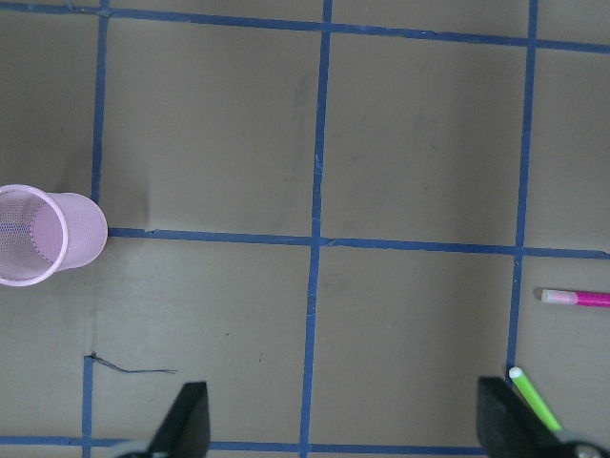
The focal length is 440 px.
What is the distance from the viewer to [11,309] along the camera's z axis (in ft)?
1.60

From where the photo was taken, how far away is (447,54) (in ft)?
1.66

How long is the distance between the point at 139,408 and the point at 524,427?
0.48 m

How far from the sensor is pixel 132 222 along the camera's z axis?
1.615 feet

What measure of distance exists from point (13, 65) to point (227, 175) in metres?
0.26

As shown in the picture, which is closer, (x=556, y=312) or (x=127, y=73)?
(x=127, y=73)

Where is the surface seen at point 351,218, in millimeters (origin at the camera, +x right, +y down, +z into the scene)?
(50, -13, 506)

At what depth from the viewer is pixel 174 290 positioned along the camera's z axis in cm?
49.8

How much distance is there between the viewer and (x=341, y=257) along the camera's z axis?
507mm

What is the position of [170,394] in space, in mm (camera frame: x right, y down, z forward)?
(-155, 187, 502)

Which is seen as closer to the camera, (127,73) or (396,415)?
(127,73)

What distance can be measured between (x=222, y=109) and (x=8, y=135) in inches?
9.23

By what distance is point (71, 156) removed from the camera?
486 mm

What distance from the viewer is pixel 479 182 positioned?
0.51 m

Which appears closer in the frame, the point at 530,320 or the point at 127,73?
the point at 127,73

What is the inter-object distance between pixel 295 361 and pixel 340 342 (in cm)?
5.6

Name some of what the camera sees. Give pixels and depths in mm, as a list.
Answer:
- pink pen [577, 299]: 514 mm

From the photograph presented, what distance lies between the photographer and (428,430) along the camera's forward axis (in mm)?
521
